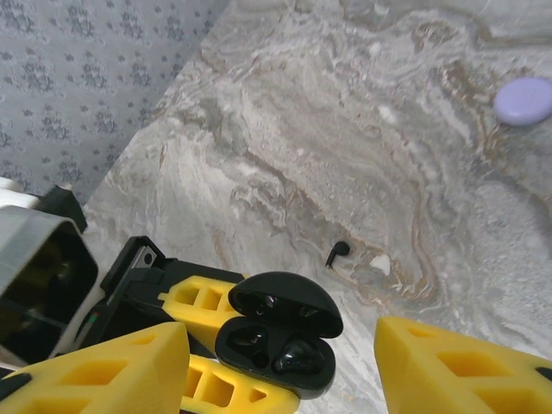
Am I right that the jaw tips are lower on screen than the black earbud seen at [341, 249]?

Yes.

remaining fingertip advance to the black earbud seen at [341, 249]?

23.2 cm.

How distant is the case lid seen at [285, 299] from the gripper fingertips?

3.7 cm.

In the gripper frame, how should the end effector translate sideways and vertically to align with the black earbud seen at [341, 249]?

Right by 6.8 cm, then down by 11.9 cm.

